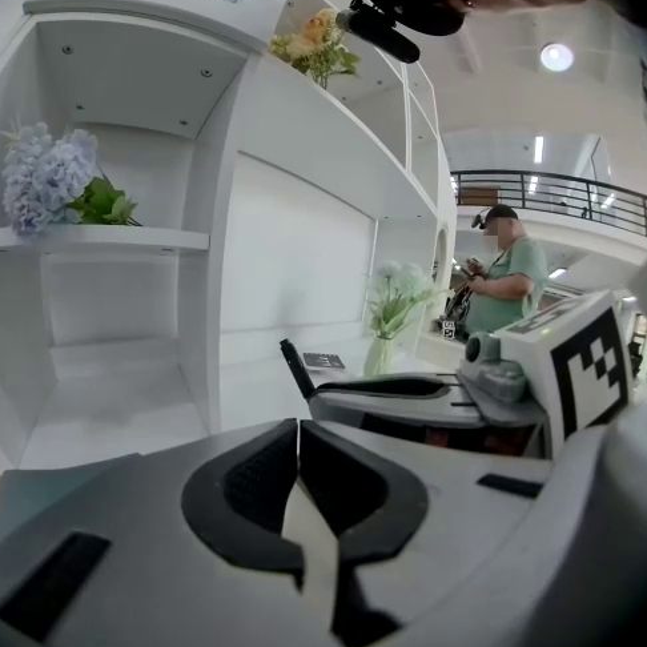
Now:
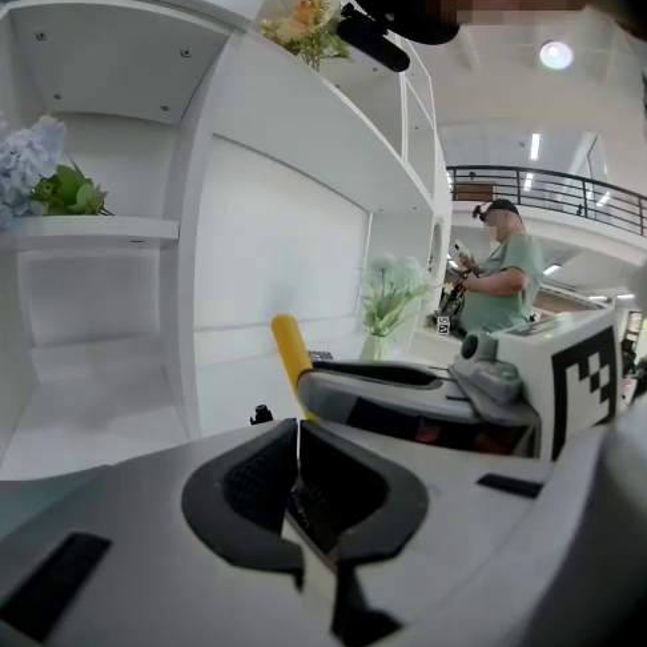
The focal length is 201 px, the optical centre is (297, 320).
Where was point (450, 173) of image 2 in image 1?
[455, 178]
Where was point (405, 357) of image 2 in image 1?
[410, 362]
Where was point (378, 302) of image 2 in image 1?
[384, 307]
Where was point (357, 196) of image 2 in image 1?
[363, 205]
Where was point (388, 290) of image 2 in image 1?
[393, 296]
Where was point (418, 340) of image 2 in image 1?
[424, 345]
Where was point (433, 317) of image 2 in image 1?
[438, 322]
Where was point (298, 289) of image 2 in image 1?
[307, 294]
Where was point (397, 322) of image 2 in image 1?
[402, 326]
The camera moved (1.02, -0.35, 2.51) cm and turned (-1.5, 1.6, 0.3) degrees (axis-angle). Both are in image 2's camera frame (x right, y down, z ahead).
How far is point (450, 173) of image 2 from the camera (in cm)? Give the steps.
Same point in image 1: (455, 178)
Lens distortion: too large to triangulate
Depth ≈ 311.0 cm
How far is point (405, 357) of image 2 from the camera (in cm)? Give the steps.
Same point in image 1: (410, 362)
Lens distortion: too large to triangulate
Depth ≈ 64.2 cm
